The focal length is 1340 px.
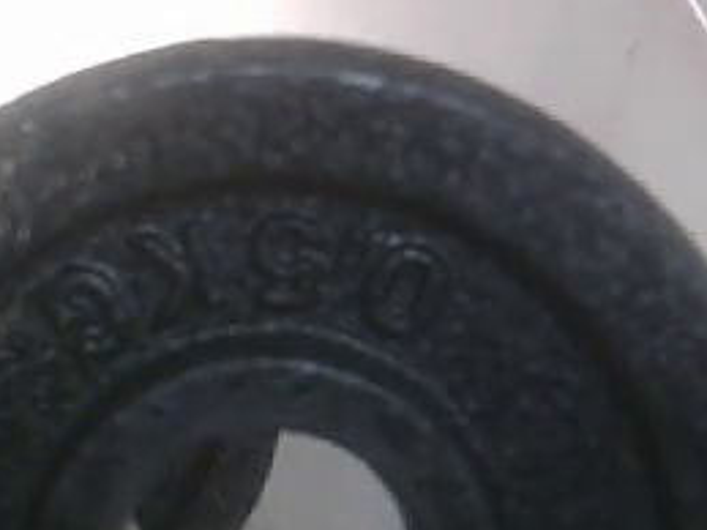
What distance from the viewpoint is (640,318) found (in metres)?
0.098

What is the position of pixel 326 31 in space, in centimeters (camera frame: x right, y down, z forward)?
(-0.7, -6.3, 35.9)

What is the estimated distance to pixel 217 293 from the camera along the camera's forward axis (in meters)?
0.095

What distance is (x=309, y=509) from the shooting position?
314 millimetres

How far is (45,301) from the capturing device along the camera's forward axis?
3.65 inches

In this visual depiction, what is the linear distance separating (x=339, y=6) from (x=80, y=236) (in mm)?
273

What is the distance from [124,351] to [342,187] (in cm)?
1.9

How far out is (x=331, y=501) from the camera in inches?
12.18

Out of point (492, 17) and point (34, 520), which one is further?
point (492, 17)

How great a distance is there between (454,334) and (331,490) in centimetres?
21.8

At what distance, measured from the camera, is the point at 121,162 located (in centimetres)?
9.2

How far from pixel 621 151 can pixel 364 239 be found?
18.6 cm

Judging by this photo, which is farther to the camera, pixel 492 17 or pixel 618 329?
pixel 492 17

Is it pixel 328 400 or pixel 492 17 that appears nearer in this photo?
pixel 328 400

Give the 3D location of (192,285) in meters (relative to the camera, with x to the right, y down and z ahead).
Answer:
(-0.011, 0.001, 0.095)

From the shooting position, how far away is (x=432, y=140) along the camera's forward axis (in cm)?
9.5

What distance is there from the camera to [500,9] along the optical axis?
310 mm

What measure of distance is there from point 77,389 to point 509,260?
3.2cm

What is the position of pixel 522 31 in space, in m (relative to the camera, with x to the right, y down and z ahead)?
(0.038, -0.052, 0.303)

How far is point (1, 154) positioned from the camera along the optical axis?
0.301 feet
